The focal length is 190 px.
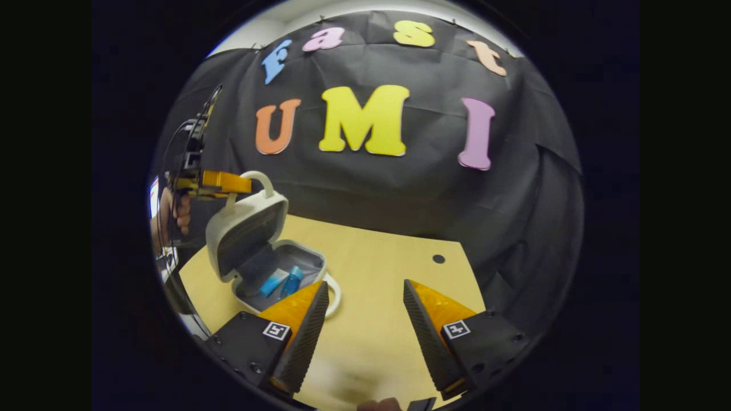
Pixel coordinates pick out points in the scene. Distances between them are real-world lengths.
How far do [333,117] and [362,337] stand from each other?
0.843 metres

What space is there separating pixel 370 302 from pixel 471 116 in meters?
0.764

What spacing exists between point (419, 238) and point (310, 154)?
2.058 ft

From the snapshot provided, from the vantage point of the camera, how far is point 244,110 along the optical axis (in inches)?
30.12

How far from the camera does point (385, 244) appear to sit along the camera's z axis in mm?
682

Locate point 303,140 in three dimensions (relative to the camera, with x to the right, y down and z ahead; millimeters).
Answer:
(-289, -351, 726)

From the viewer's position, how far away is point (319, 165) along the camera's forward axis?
0.738 m

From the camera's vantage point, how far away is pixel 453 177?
593 millimetres

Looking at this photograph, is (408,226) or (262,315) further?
(408,226)

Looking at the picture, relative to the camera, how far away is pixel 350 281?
1.598ft

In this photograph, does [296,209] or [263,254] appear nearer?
[263,254]

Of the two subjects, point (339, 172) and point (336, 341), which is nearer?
point (336, 341)

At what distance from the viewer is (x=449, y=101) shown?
0.496 meters

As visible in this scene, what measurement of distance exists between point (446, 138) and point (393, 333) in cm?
68.6

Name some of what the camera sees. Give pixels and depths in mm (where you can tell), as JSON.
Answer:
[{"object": "wooden table", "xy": [377, 274], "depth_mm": 517}, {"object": "suitcase", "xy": [251, 245]}, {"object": "white handle", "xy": [261, 178]}, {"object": "blue bottle", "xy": [292, 281], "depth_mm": 439}]

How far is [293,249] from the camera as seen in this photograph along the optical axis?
55.6 cm

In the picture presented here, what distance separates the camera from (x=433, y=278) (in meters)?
0.497

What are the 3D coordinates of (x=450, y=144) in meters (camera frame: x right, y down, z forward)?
(0.295, -0.257, 0.548)
